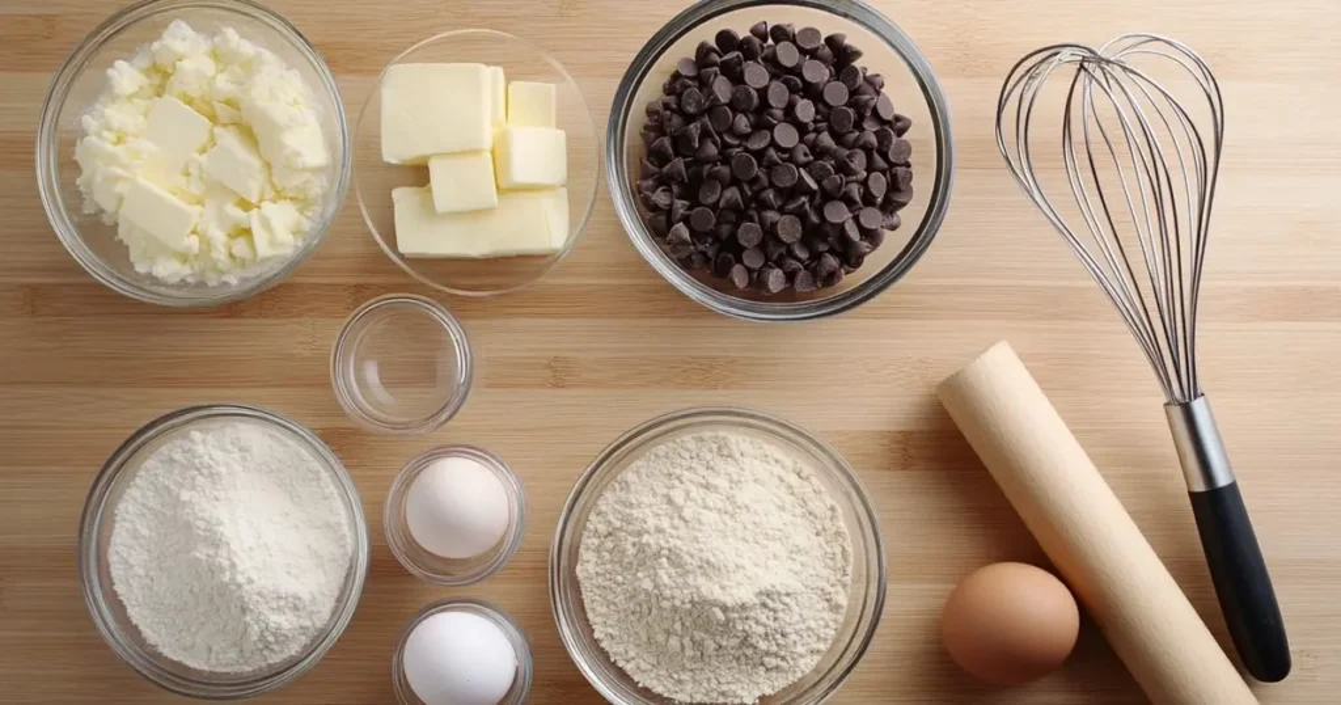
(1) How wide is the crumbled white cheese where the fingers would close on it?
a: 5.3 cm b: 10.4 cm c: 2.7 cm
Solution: b: 10.4 cm
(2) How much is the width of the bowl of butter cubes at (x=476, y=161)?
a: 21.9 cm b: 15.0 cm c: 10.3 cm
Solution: c: 10.3 cm
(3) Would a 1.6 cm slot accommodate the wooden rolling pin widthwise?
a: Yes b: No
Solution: b: No
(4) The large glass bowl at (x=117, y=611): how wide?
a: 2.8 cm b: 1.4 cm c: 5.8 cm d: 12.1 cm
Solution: d: 12.1 cm
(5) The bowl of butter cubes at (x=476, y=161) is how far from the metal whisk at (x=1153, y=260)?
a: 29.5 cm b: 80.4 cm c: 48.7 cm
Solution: a: 29.5 cm
